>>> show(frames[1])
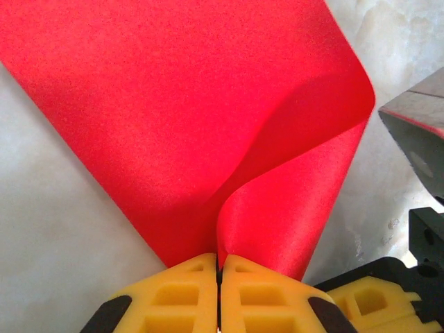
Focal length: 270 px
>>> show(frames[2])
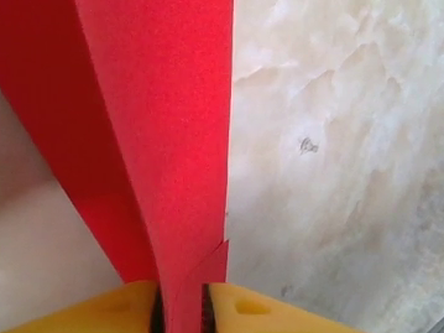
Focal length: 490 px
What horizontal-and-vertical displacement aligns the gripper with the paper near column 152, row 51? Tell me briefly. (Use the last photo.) 0.8cm to the left and 3.9cm up should do it.
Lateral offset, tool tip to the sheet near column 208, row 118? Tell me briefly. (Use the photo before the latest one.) Maybe 0.4cm to the left.
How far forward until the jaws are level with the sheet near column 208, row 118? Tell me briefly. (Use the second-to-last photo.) Estimated 1.4cm.
